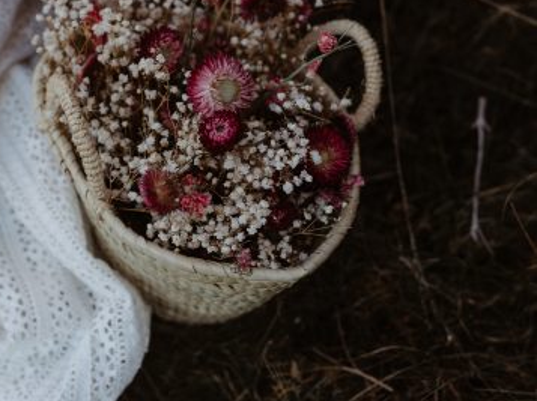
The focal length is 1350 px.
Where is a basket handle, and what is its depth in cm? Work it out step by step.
Position in the image: (77, 132)
Opposite edges: (51, 74), (107, 202)
Apparent span = sqrt((107 - 51)**2 + (202 - 74)**2) = 140 px
True span ~ 10.0 cm
Depth = focal length * true span / apparent span = 1350 * 10.0 / 140 = 96.4 cm
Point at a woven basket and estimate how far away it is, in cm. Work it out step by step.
Position in the image: (158, 263)
Opposite edges: (86, 212), (357, 200)
Apparent span = sqrt((357 - 86)**2 + (212 - 200)**2) = 271 px
True span ~ 20.4 cm
Depth = focal length * true span / apparent span = 1350 * 20.4 / 271 = 101.6 cm
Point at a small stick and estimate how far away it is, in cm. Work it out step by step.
Position in the image: (477, 176)
Opposite edges: (477, 242), (482, 96)
Apparent span = sqrt((482 - 477)**2 + (242 - 96)**2) = 146 px
True span ~ 13.2 cm
Depth = focal length * true span / apparent span = 1350 * 13.2 / 146 = 122.1 cm
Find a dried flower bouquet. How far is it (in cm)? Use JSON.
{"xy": [205, 96], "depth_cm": 95.3}
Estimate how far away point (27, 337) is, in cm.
108.2
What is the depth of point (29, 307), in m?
1.085
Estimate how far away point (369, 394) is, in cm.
113.7
